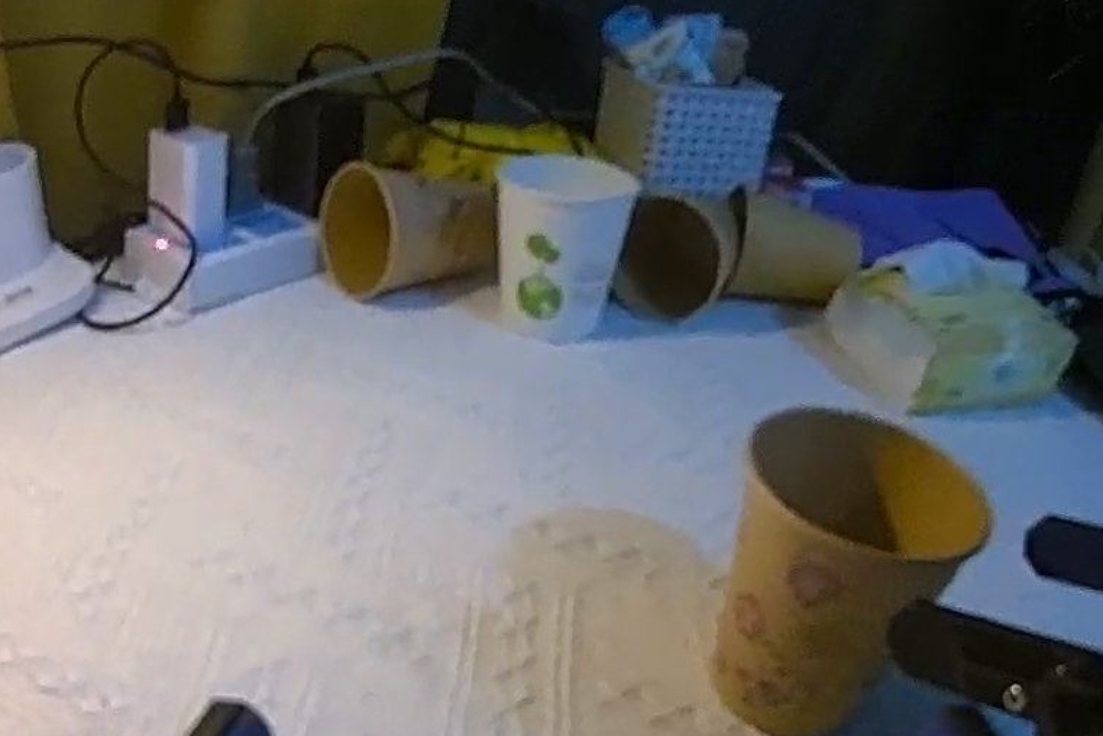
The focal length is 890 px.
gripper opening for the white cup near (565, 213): 5.9 centimetres
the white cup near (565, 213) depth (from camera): 40.4 centimetres
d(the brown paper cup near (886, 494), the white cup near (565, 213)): 21.5 centimetres
